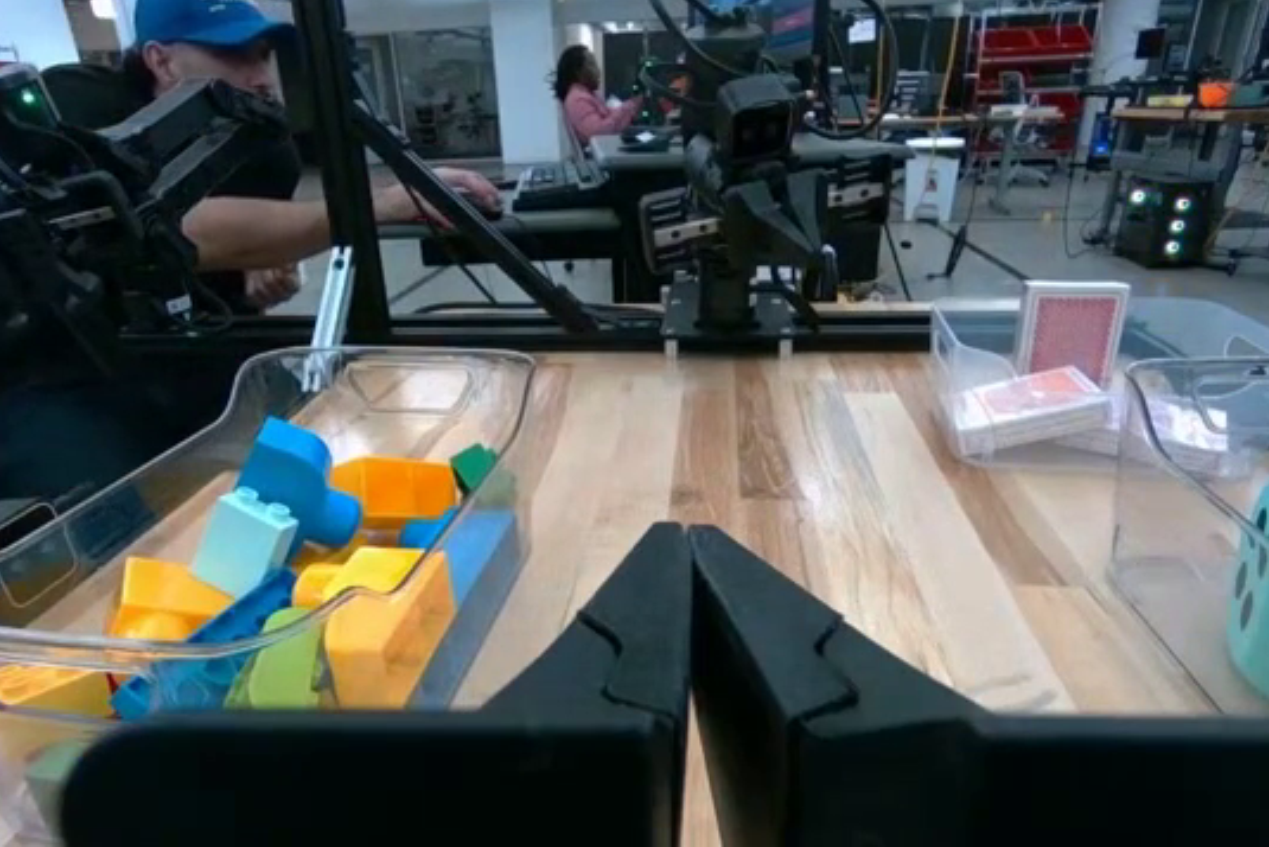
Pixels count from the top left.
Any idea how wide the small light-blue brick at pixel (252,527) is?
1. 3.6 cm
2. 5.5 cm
1.
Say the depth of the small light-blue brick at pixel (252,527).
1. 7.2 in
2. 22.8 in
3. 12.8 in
3.
